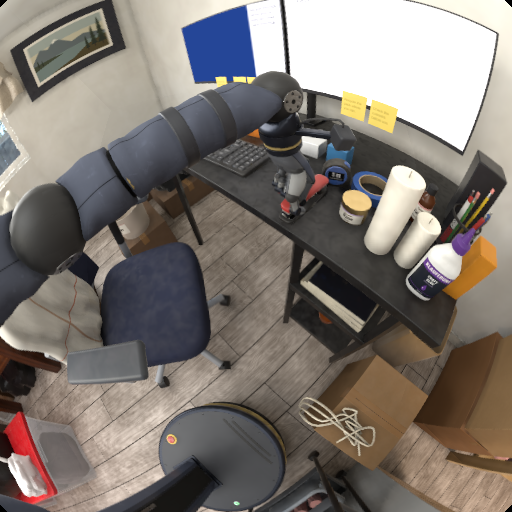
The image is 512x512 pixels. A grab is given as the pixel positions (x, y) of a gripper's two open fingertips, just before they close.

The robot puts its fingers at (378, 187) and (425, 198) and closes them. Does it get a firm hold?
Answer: Yes

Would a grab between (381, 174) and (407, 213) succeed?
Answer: Yes

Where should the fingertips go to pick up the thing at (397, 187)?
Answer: [[381, 180], [424, 204]]

